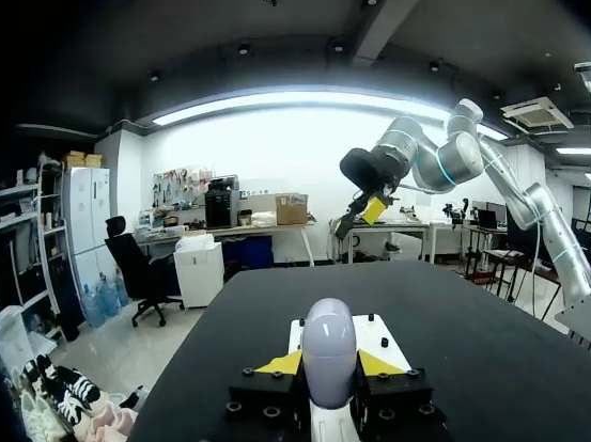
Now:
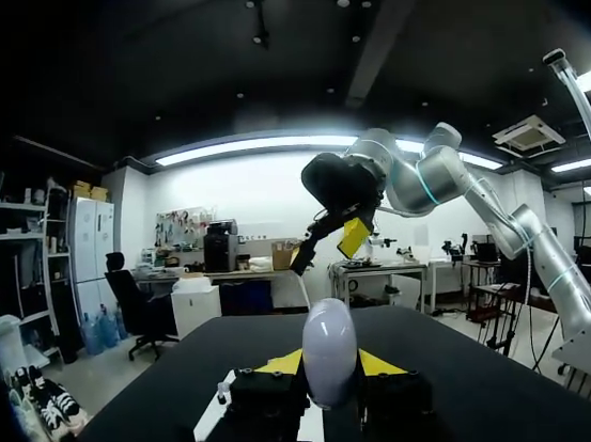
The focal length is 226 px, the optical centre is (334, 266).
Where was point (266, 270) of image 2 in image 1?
[270, 225]
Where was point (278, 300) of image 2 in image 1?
[279, 254]
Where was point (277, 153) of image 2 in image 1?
[280, 108]
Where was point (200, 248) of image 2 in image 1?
[200, 205]
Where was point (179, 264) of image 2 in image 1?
[178, 223]
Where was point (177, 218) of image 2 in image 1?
[176, 176]
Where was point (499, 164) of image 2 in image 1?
[504, 136]
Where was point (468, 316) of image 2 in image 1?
[466, 279]
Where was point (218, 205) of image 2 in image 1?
[216, 162]
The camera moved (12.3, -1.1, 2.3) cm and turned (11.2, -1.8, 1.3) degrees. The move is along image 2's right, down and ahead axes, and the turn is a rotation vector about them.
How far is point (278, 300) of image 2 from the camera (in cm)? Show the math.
Match in image 1: (279, 254)
Lens distortion: small
Corrected for the turn = (279, 254) rotated by (-11.2, 1.8, -1.3) degrees = (286, 300)
Shift in x = 286 - 278 = 8 px, too small to triangulate
Estimated depth ≈ 308.1 cm
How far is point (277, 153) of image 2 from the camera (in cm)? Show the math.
Match in image 1: (280, 108)
Lens distortion: too large to triangulate
Estimated depth ≈ 300.1 cm
